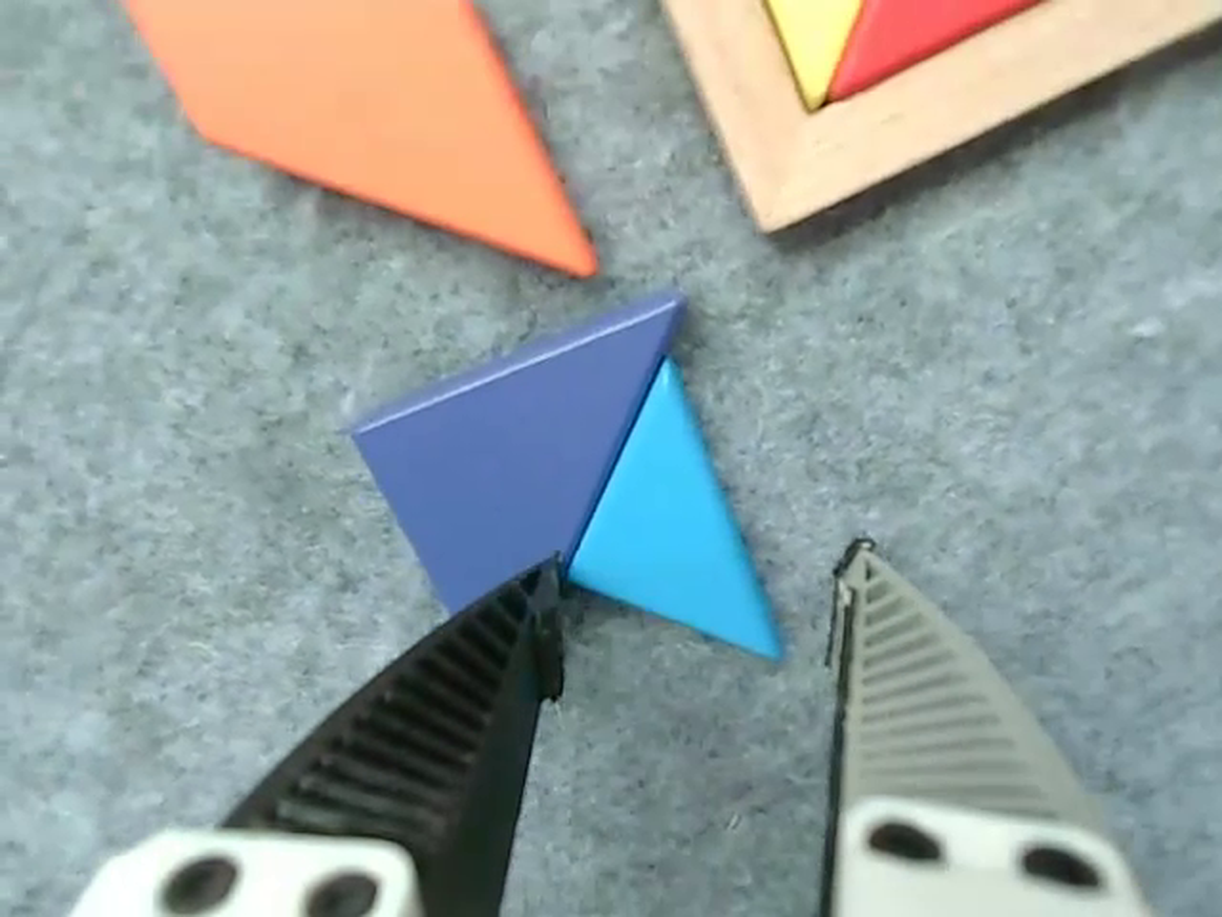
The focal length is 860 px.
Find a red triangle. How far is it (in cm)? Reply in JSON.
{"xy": [898, 33], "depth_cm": 9.4}
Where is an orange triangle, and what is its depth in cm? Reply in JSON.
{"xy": [379, 100], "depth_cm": 9.9}
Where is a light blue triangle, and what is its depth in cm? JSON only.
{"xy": [659, 549], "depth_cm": 11.8}
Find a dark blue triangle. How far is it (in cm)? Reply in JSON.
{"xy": [489, 467], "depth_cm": 11.4}
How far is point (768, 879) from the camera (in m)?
0.148
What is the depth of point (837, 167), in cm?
10.0
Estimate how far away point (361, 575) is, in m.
0.132
